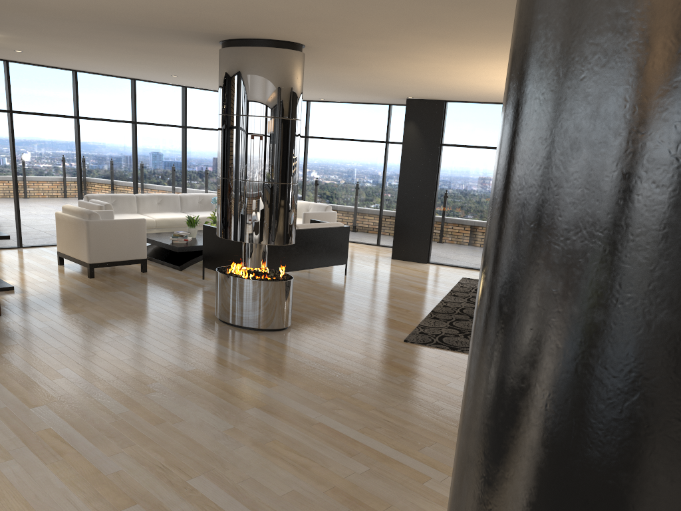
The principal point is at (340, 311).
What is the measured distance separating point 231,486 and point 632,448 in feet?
8.76

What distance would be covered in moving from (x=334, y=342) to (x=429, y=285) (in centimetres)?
322

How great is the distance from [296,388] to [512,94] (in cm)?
382

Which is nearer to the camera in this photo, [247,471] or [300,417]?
[247,471]

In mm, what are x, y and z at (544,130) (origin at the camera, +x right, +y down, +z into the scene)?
(321, -286, 925)

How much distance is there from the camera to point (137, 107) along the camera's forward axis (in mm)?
10075

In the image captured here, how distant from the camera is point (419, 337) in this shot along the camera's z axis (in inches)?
241

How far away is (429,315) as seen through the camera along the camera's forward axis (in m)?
6.98

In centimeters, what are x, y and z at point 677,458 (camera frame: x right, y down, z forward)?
(52, 23, 91)

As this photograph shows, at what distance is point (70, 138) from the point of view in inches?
370

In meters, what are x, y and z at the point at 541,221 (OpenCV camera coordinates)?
(0.32, -0.15, 0.95)

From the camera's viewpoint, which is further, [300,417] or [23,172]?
[23,172]

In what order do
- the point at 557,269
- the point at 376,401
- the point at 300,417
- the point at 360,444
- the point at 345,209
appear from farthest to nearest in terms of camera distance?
1. the point at 345,209
2. the point at 376,401
3. the point at 300,417
4. the point at 360,444
5. the point at 557,269

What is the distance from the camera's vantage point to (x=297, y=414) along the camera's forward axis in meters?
4.19

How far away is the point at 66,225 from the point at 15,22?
3.00 metres

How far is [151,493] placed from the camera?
314 centimetres

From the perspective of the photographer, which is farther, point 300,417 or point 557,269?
point 300,417

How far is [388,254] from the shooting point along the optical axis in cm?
1104

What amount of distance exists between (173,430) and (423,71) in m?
4.83

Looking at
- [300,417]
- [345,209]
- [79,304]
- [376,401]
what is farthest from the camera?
[345,209]

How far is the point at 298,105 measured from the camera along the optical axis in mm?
5494

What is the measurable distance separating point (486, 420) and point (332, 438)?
2.88m

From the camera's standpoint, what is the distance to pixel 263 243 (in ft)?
18.8
